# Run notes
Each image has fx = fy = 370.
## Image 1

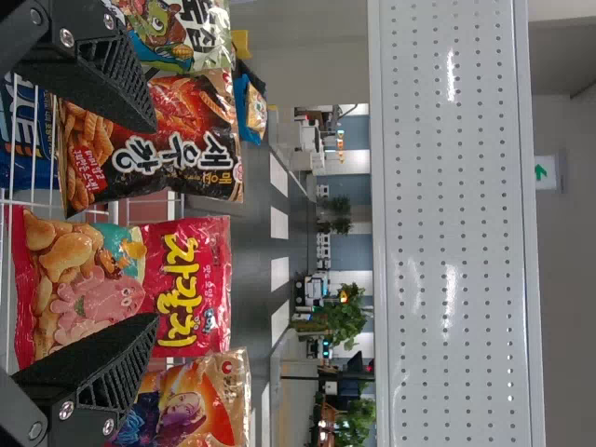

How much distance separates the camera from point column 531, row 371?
16.7 in
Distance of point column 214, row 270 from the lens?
17.5 in
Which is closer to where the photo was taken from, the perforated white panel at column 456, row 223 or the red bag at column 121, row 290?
The red bag
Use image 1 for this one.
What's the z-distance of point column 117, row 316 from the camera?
14.4 in
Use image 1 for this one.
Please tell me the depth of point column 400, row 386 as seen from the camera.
17.3 in
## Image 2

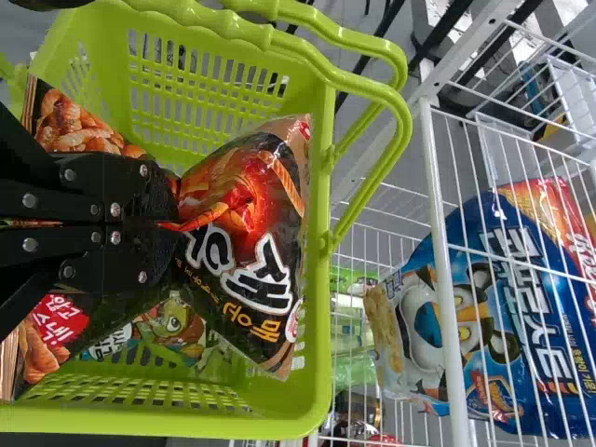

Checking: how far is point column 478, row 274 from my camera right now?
17.0 in
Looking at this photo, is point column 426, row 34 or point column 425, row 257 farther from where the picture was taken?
Point column 426, row 34
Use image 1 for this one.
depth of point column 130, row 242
15.2 in
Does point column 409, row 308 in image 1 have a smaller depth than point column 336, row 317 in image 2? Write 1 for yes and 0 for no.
1
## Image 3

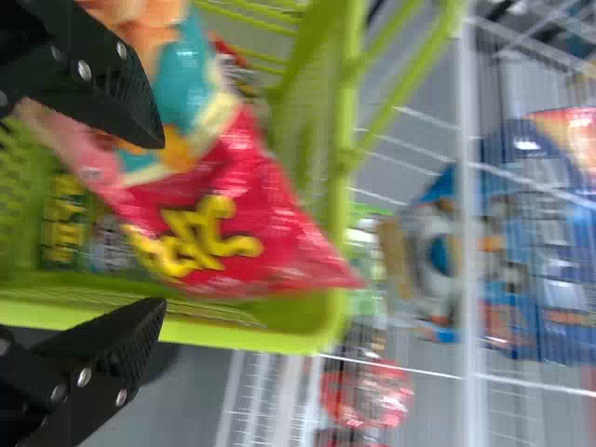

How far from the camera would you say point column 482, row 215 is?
16.8 in
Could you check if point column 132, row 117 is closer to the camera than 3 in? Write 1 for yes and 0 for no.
0
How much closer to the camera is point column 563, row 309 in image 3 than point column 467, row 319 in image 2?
2.7 in
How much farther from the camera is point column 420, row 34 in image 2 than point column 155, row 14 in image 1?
72.0 in
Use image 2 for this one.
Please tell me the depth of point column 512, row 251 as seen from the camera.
16.0 in
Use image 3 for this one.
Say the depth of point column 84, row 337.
5.0 in
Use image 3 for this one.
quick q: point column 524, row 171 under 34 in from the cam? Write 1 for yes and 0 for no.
1
